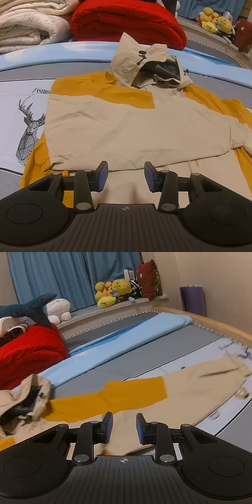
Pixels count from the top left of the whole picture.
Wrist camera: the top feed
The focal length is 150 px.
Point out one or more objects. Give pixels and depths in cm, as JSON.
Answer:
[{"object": "bed sheet", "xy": [5, 116], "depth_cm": 30.4}, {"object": "red blanket", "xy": [127, 21], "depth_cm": 50.5}]

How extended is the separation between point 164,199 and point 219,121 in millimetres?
411

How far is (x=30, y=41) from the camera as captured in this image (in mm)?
504

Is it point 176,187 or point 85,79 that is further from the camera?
point 85,79

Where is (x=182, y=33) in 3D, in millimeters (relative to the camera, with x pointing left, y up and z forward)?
(-274, 458, 560)

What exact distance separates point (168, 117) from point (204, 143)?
11.5 centimetres

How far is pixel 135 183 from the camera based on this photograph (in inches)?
9.87

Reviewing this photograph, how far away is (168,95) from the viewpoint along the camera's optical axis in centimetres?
41.5

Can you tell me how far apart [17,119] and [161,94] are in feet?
1.370

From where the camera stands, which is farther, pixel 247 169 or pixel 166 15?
pixel 166 15

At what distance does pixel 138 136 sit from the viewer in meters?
0.313

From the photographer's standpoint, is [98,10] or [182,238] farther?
[98,10]

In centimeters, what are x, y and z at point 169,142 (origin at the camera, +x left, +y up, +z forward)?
(-9.9, -3.7, 31.2)

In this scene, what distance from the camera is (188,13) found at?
124.6cm

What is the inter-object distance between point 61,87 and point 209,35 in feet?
4.185

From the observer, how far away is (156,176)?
0.101 m

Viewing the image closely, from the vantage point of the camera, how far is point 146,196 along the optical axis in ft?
0.776

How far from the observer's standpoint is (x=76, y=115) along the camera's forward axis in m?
0.314
